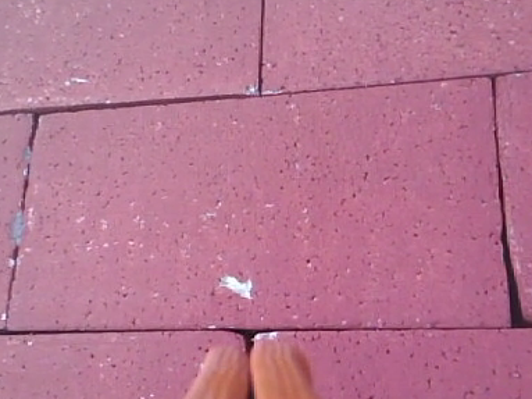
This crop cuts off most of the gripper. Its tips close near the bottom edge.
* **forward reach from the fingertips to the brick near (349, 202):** 7.9 inches
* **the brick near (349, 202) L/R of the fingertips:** right
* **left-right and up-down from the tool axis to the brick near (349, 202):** 1.8 inches right and 1.3 inches down
